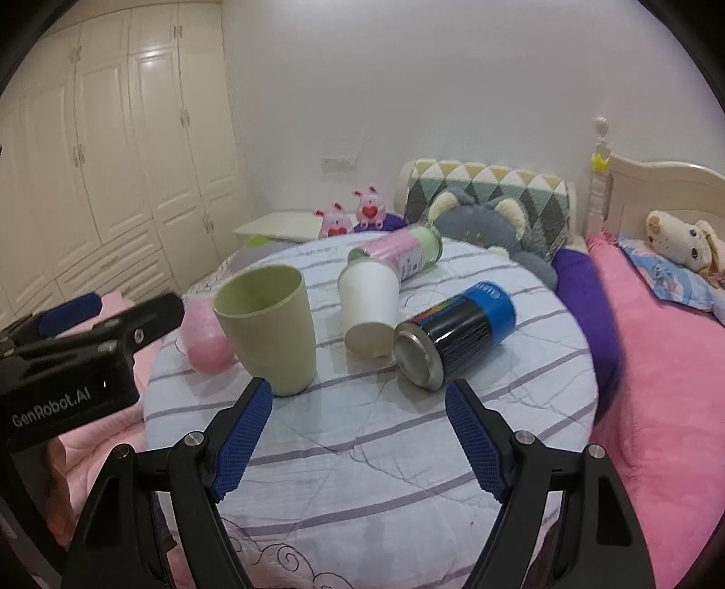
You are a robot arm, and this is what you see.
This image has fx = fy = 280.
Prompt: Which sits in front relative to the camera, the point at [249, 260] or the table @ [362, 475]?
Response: Closer: the table @ [362, 475]

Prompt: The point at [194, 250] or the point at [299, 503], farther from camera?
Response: That would be the point at [194, 250].

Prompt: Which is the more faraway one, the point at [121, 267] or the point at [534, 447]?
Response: The point at [121, 267], by depth.

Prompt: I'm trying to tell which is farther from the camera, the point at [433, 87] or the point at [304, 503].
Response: The point at [433, 87], I'd say.

